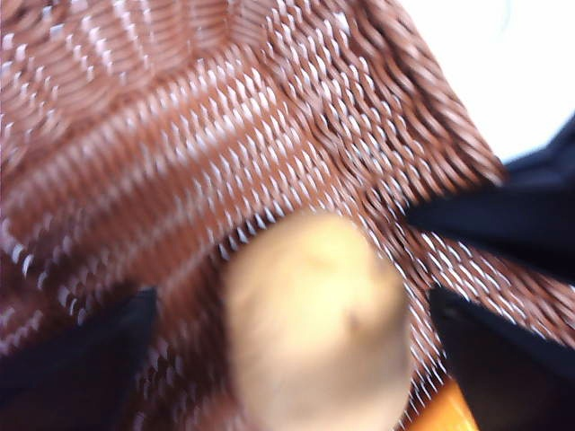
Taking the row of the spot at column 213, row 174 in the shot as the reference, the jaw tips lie below it.
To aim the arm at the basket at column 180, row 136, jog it 4.3cm left and 4.6cm up.
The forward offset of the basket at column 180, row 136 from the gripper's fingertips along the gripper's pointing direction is 4.0cm.
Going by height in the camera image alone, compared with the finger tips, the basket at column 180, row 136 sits higher.
